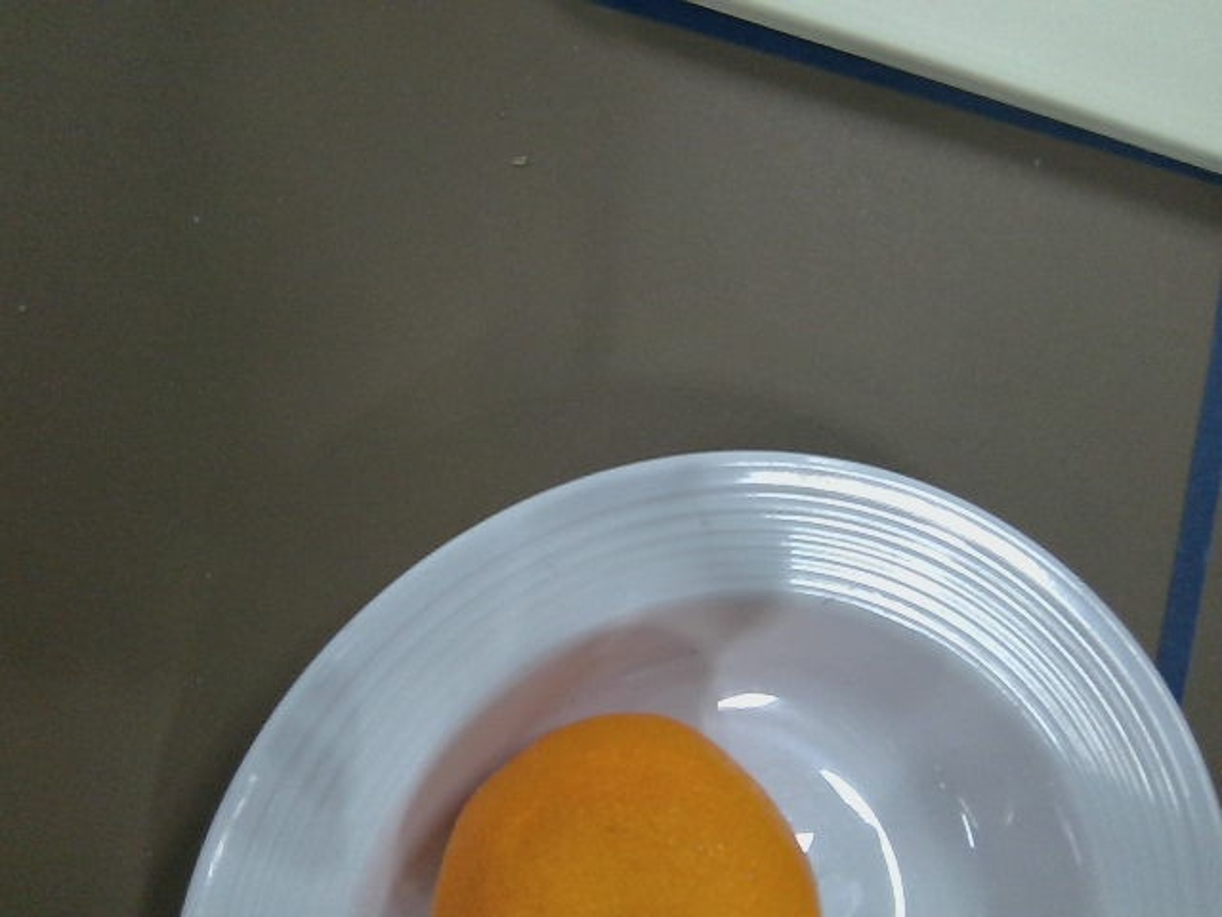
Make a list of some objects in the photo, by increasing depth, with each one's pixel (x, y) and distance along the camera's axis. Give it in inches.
white plate: [948, 721]; 7.8 in
white plate: [1148, 75]; 8.9 in

